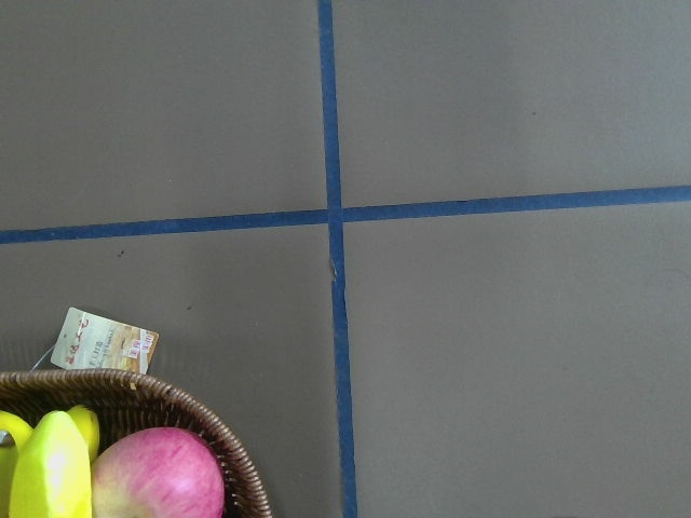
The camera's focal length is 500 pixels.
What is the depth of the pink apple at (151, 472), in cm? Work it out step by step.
True size ≈ 7.3 cm
Endpoints: (92, 472), (221, 472)
Apparent size = 221 - 92 = 129 px
Distance = focal length × true size / apparent size = 500 × 7.3 / 129 = 28.3 cm
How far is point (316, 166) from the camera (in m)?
0.354
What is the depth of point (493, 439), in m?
0.340
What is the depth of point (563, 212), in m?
0.338
